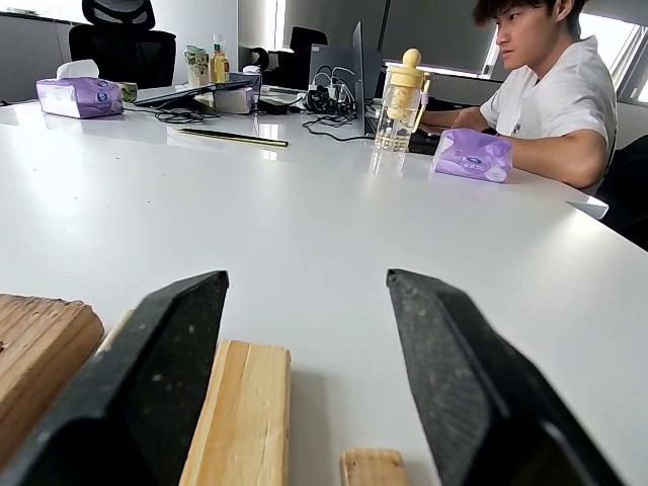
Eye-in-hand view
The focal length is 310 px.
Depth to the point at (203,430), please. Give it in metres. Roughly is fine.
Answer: Roughly 0.11 metres
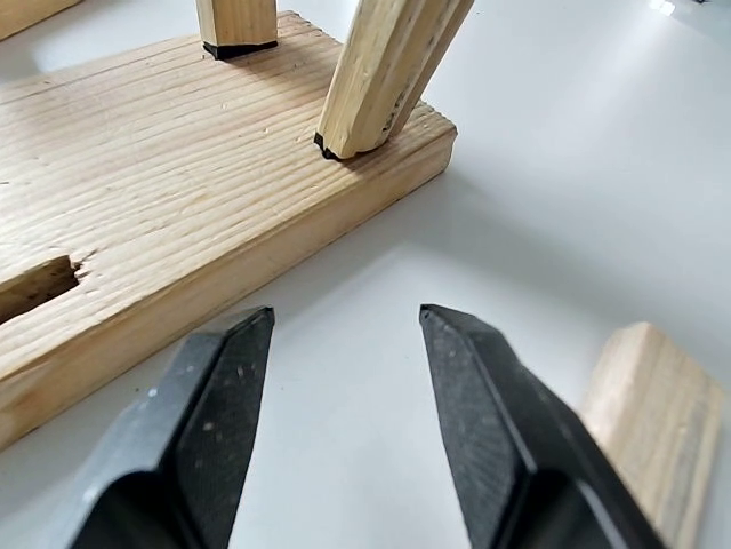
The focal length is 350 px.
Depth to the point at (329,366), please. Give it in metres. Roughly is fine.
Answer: Roughly 0.12 metres
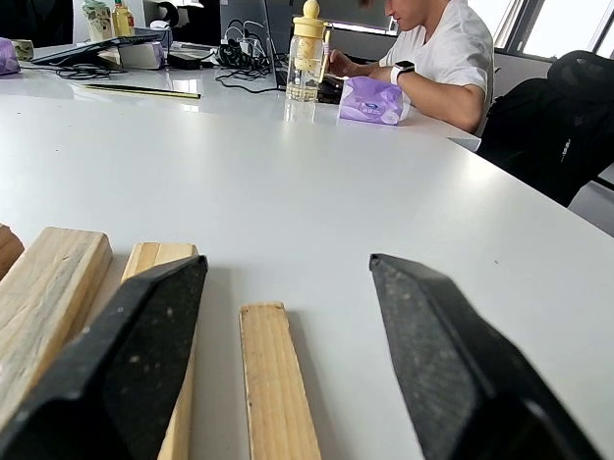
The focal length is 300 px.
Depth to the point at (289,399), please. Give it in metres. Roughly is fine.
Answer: Roughly 0.11 metres
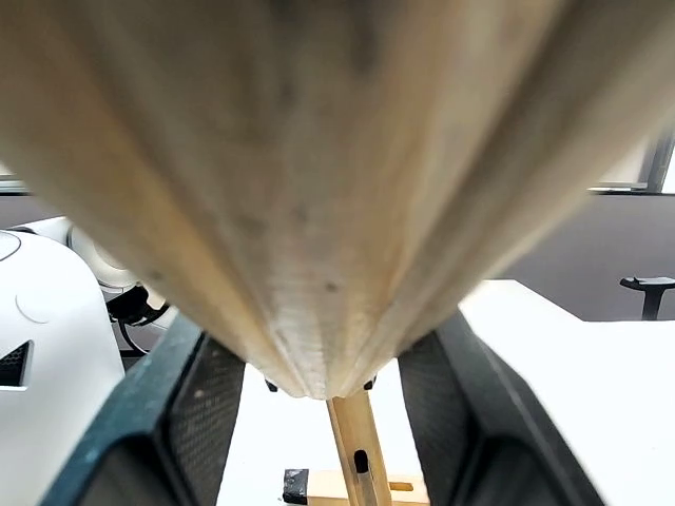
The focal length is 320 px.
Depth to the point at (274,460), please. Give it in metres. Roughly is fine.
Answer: Roughly 0.40 metres
